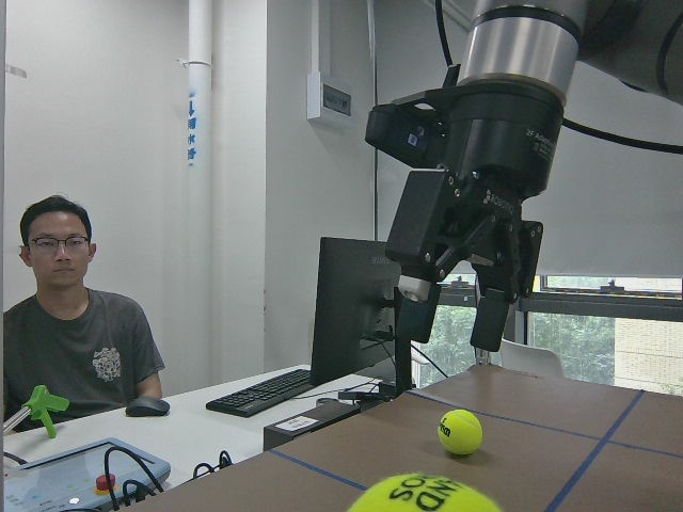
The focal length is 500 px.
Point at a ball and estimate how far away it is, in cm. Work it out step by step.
Position in the image: (461, 436)
Opposite edges: (445, 448), (475, 417)
Size in the image = √((475 − 445)² + (448 − 417)²) = 43 px
True size ≈ 6.9 cm
Distance = focal length × true size / size in the image = 500 × 6.9 / 43 = 80.2 cm
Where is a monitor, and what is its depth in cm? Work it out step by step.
Position in the image: (354, 330)
Opposite edges: (351, 373), (361, 240)
Size in the image = √((361 − 351)² + (373 − 240)²) = 133 px
True size ≈ 31.7 cm
Distance = focal length × true size / size in the image = 500 × 31.7 / 133 = 119.2 cm
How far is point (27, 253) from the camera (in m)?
1.356
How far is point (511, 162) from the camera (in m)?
0.312
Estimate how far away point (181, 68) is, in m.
2.686
